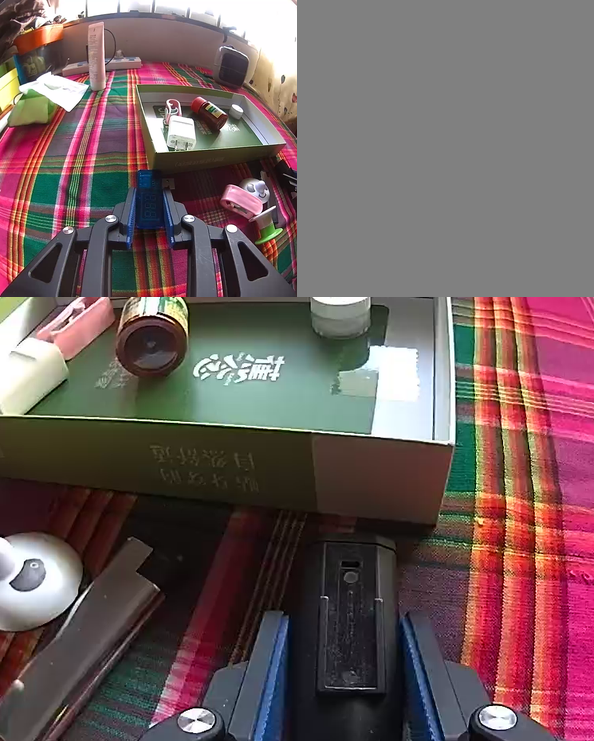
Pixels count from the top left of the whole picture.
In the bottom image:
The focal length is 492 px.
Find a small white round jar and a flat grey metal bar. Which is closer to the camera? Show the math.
Small white round jar: pixel (340, 307), depth: about 19.9 cm
Flat grey metal bar: pixel (71, 646), depth: about 11.6 cm
Compare the depths: 11.6 < 19.9
Closer to the camera: flat grey metal bar
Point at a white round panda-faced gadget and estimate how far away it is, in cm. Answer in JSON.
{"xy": [19, 578], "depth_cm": 11.7}
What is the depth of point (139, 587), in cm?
12.8
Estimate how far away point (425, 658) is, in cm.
9.6
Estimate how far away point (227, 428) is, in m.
0.129
